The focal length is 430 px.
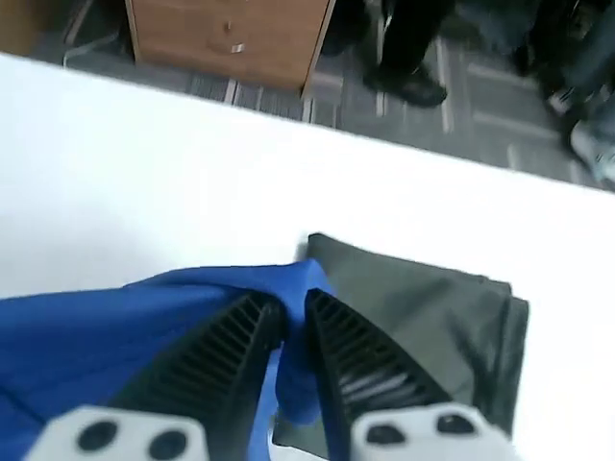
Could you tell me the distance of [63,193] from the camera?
1.041 ft

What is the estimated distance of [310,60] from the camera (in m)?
1.317

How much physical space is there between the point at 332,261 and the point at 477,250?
13.7 cm

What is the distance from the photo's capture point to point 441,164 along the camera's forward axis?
407mm

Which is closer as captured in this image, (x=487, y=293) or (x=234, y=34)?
(x=487, y=293)

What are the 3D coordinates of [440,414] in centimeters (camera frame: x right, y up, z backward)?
(2.2, -3.3, -7.7)

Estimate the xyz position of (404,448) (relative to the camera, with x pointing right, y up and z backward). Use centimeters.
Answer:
(1.4, -3.5, -7.0)

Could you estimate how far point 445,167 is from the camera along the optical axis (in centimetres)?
40.6

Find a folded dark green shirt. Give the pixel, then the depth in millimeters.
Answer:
(423, 307), 326 millimeters

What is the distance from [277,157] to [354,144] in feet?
0.242

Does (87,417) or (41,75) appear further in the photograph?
(41,75)

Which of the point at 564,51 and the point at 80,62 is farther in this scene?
the point at 564,51

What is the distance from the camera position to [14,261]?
0.954 feet

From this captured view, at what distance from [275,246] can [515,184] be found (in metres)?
0.242

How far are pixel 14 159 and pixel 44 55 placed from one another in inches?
47.31

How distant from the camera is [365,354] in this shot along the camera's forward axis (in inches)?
3.94

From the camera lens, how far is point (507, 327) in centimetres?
33.3

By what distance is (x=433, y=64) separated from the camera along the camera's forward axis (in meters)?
1.586
